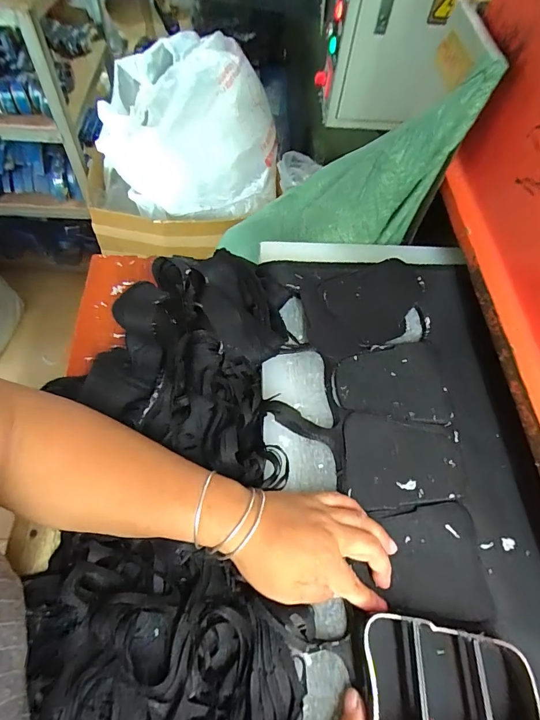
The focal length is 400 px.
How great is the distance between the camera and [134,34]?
160.1cm

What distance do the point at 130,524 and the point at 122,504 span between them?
0.058 ft

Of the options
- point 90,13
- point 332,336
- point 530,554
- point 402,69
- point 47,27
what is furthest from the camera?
point 90,13

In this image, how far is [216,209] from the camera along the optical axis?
3.788 feet

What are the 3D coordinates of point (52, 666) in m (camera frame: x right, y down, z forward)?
(-0.158, 0.223, 0.291)

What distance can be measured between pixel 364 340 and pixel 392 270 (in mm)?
112

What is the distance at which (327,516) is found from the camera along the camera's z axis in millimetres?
352

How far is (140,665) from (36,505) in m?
0.151

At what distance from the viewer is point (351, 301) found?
1.638ft

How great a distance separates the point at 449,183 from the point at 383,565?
18.69 inches

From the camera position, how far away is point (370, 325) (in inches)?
19.17

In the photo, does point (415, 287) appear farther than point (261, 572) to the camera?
Yes

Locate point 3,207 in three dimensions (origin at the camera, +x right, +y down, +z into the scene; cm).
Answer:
(-81.5, -46.4, 122.5)

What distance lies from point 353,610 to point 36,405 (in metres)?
0.315

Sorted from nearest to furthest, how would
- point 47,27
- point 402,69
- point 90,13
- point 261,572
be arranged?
point 261,572
point 402,69
point 47,27
point 90,13

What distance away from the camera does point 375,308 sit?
497 millimetres

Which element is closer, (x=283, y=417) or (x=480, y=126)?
(x=283, y=417)

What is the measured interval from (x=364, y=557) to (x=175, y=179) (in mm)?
1062

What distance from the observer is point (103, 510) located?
31.2 cm

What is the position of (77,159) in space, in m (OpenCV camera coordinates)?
(-0.567, -0.591, 1.182)

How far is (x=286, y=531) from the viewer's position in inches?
12.71

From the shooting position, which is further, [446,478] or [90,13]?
[90,13]

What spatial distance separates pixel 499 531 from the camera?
1.263 ft
